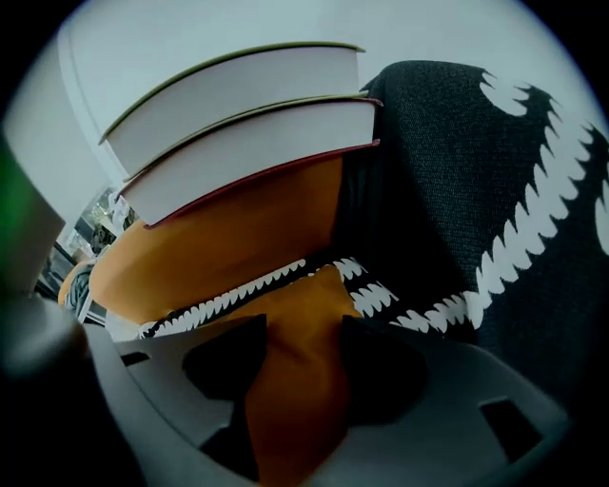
Q: farther from camera: the surface at 371,296 than the surface at 265,113?
A. Yes
B. No
A: A
Q: Let me know the depth of the surface at 351,206.
A. 20.7 cm
B. 39.7 cm
C. 10.8 cm
D. 76.1 cm
A: A
Q: The surface at 310,248 or the surface at 399,322: which one is farther away from the camera?
A. the surface at 399,322
B. the surface at 310,248
A: B
